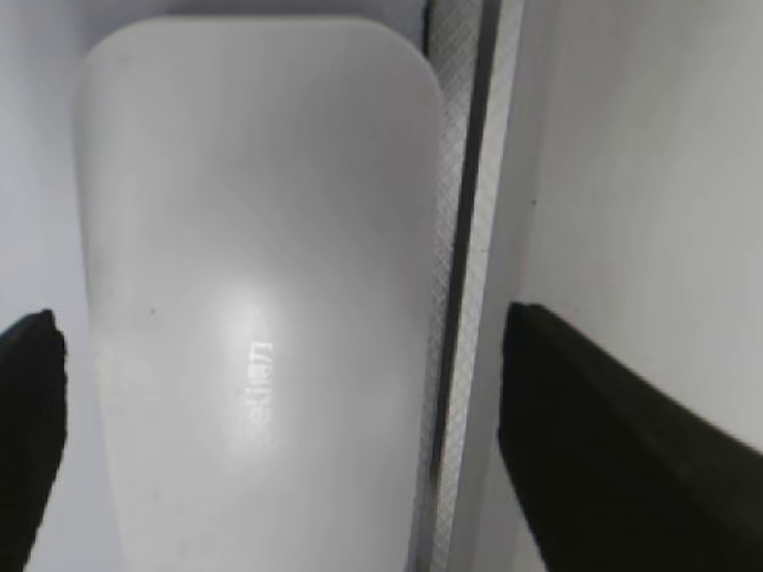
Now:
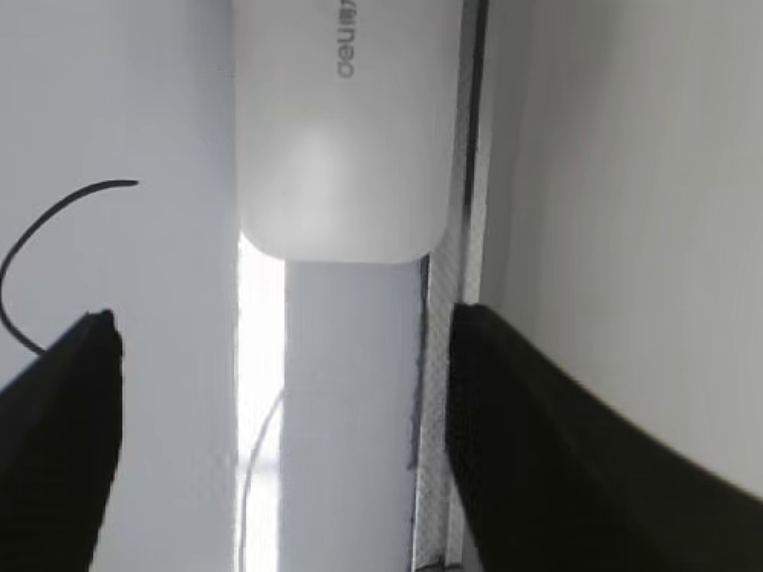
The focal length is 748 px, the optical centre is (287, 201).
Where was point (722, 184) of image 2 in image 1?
[748, 416]
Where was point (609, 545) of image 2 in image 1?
on the gripper
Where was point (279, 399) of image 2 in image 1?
out of view
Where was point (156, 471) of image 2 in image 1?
out of view
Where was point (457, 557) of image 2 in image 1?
out of view
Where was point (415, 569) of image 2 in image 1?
out of view
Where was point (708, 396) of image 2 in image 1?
out of view
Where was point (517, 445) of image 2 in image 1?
on the gripper
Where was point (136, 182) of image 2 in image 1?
hidden
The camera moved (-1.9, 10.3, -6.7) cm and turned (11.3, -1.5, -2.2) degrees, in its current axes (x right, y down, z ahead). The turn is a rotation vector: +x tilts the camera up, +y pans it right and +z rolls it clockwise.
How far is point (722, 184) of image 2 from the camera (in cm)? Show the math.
Match in image 1: (748, 416)
Lens distortion: small
Without the rotation = (748, 416) rotated by (-11.3, 1.5, 2.2) degrees = (804, 614)
Parallax in y = 614 - 184 = 430 px
Pixels from centre = 614 - 201 = 413 px
Depth = (focal length * move down - pixels from centre * move ahead) / parallax = (748 * 10.3 - 413 * (-6.7)) / 430 = (7704.4 - (-2767.1)) / 430 = 10471.5 / 430 = 24.4 cm
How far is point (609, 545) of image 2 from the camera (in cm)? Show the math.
Match in image 1: it moves with the camera, so can't triangulate
Depth by eye ~ 6.4 cm
